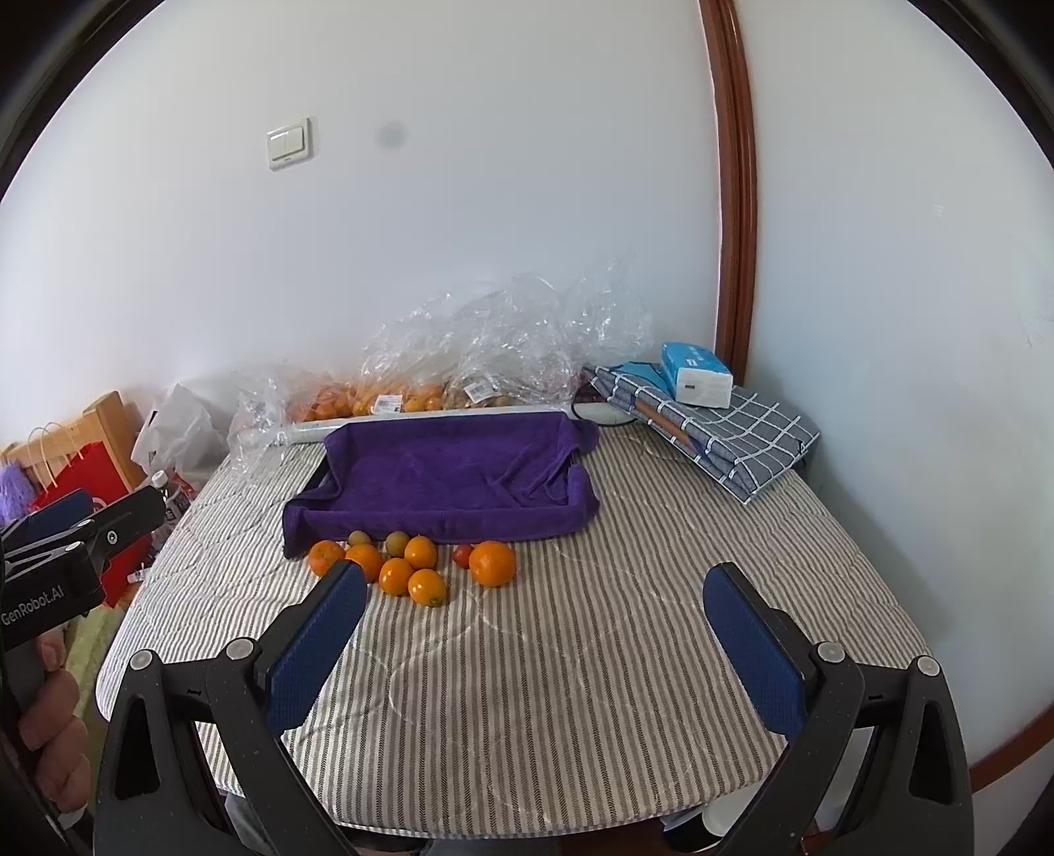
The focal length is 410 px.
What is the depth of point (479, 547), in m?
0.355
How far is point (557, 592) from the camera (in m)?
0.350
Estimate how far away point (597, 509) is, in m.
0.438
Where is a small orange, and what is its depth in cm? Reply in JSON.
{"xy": [492, 563], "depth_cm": 34.6}
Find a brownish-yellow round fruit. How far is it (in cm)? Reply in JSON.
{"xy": [426, 587], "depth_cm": 33.2}
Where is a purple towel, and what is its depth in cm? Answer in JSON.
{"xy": [495, 477], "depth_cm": 48.3}
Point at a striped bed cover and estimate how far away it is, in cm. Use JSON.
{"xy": [576, 696], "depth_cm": 26.1}
